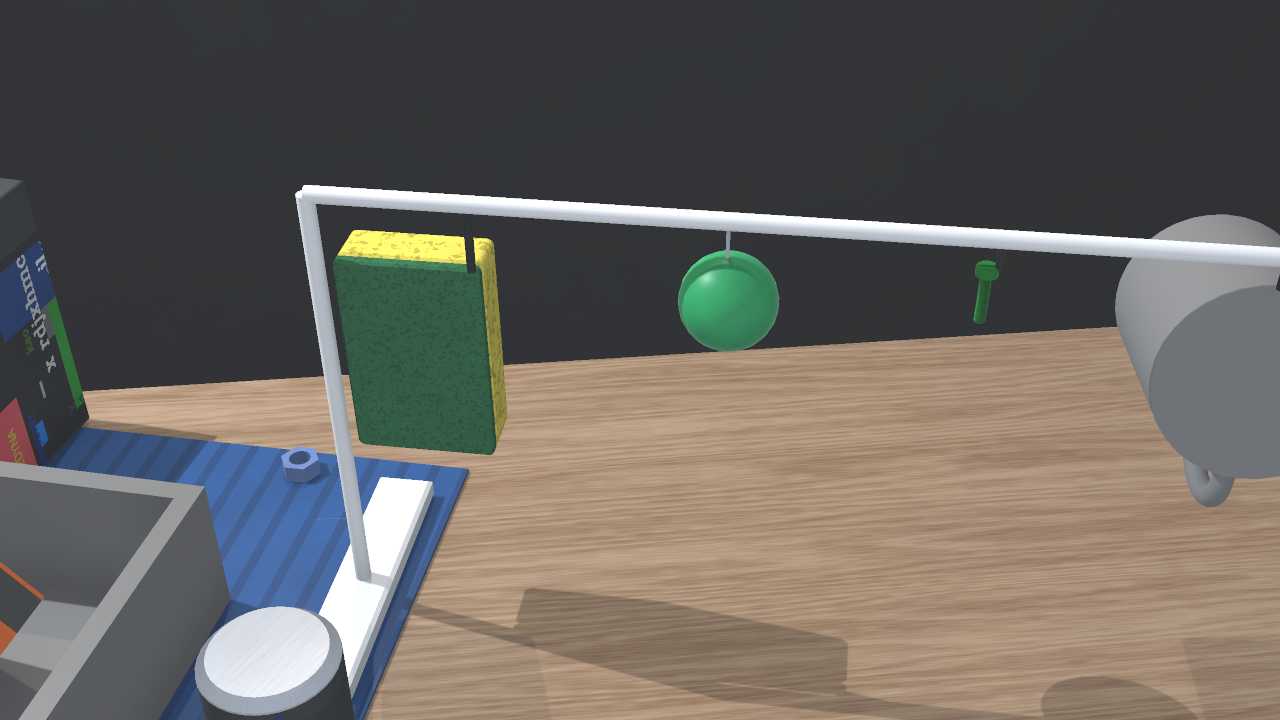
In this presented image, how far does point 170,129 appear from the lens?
1063mm

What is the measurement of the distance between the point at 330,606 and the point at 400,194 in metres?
0.23

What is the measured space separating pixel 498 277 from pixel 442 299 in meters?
0.54

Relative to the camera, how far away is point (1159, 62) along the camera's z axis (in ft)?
3.67

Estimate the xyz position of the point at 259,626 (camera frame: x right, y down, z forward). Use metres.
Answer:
(-0.142, 0.099, 0.531)

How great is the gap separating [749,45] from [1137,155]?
13.51 inches

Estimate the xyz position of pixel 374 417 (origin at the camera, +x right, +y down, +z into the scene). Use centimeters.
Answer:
(-12.4, 2.7, 66.8)

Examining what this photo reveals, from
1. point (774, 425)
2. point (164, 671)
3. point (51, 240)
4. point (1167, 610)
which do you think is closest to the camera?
point (164, 671)

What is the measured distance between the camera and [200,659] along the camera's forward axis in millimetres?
520

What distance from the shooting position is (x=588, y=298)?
3.892ft

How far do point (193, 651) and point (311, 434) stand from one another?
18.3 centimetres

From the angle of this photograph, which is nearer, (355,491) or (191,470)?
(355,491)

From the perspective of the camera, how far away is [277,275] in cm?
114.3

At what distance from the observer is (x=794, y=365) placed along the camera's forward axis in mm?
907

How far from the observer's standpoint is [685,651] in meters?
0.70

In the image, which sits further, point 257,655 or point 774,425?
point 774,425

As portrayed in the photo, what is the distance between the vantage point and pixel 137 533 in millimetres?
701
